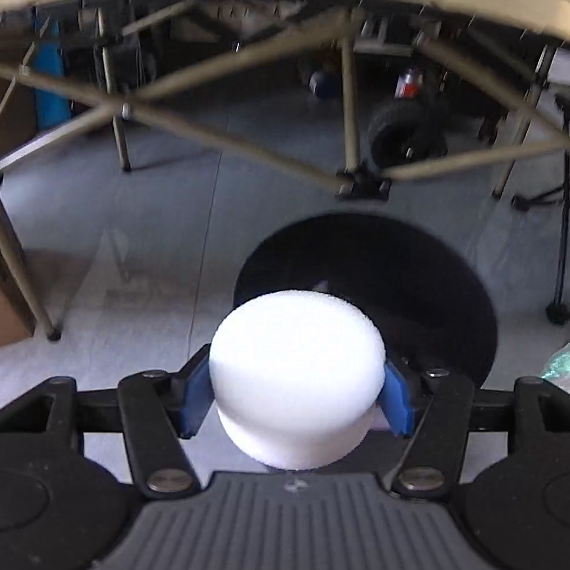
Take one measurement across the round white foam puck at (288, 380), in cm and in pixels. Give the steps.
True size ≈ 5.1 cm
Edge pixels: (210, 375), (382, 386)
Size in pixels = √((382 − 210)² + (386 − 375)²) = 172 px
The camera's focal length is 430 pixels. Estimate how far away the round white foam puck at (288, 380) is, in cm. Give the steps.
Distance from the camera = focal length × true size ÷ size in pixels = 430 × 5.1 ÷ 172 = 12.8 cm
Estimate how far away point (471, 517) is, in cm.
4.9
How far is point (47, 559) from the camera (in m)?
0.037
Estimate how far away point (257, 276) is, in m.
0.379
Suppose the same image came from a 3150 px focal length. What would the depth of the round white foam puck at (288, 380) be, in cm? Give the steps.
Distance from the camera = focal length × true size ÷ size in pixels = 3150 × 5.1 ÷ 172 = 93.4 cm
